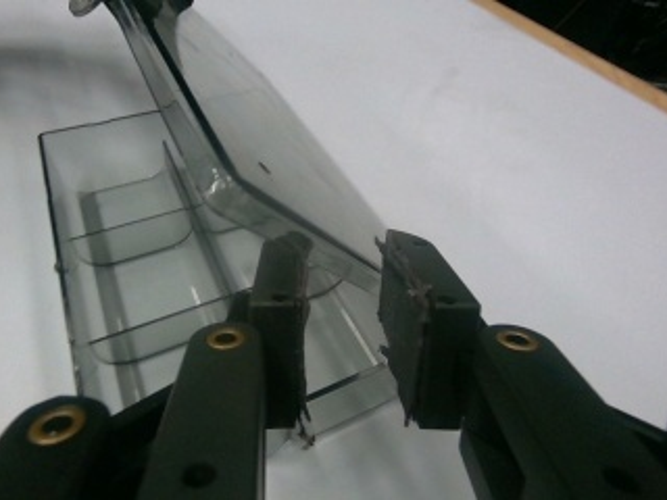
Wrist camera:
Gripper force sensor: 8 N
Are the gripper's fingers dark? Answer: Yes, they're dark
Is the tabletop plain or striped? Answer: Plain
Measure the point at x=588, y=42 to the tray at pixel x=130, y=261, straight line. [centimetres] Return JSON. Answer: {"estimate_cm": 181.5}
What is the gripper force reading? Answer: 8 N
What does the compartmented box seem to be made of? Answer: Clear plastic
